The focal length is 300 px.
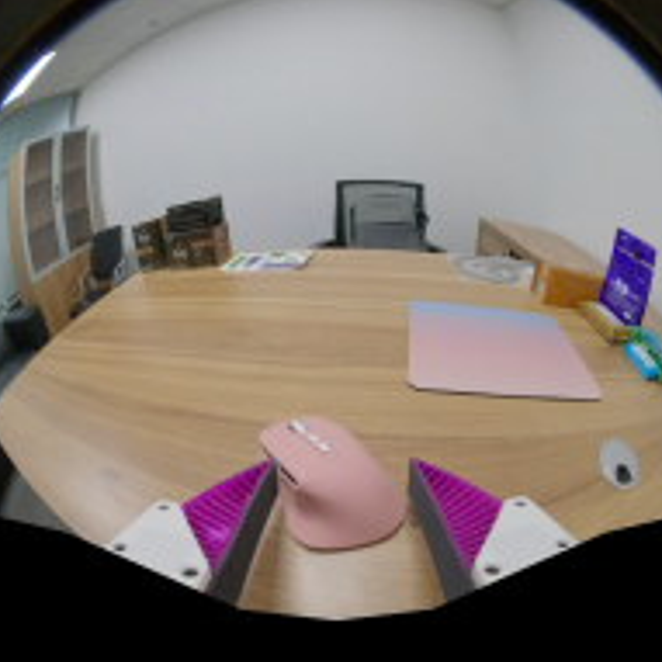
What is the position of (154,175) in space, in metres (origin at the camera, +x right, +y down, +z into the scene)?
(-1.291, -1.157, 1.707)

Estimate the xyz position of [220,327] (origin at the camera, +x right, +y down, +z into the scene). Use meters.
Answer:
(-0.161, -0.006, 0.422)

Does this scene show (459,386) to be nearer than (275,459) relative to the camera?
No

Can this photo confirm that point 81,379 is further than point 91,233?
No

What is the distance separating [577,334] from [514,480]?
1.096 ft

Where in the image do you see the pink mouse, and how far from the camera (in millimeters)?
(324,480), 170 millimeters

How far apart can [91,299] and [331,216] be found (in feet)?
6.006

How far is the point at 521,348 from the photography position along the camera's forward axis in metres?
0.343

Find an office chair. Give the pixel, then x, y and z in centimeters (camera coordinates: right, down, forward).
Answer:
(376,213), at (19.2, -51.3, 123.7)

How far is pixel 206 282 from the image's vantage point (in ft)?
1.958

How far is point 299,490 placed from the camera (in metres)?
0.167

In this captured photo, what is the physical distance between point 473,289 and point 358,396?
355 millimetres

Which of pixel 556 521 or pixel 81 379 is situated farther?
pixel 81 379

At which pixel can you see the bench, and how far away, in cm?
(192, 376), 32.6 cm

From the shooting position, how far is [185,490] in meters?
0.197

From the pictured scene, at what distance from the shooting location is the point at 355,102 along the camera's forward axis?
1.366 meters

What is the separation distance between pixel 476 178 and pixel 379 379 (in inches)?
67.33

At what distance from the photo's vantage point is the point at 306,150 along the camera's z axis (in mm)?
1563

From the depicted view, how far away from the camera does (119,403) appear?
0.281 meters

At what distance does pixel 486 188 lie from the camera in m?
1.491

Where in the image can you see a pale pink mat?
(500, 348)

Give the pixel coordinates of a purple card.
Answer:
[632,272]
